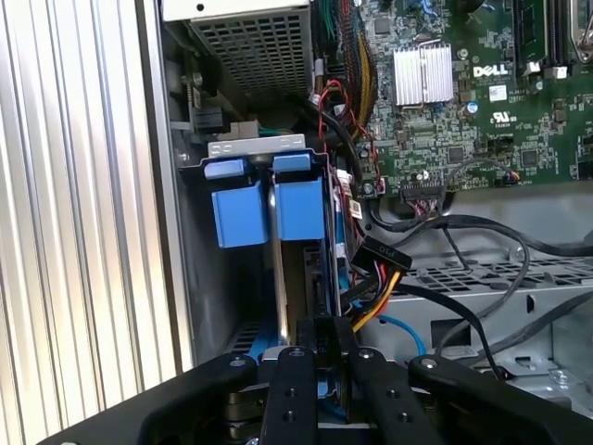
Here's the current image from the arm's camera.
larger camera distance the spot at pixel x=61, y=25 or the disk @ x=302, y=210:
The spot at pixel x=61, y=25
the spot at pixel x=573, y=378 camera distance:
20.1 cm
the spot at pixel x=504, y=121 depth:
29.2 cm
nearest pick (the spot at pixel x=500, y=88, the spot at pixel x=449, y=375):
The spot at pixel x=449, y=375
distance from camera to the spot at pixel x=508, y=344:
21.8 cm
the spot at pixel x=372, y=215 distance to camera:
30.6 cm
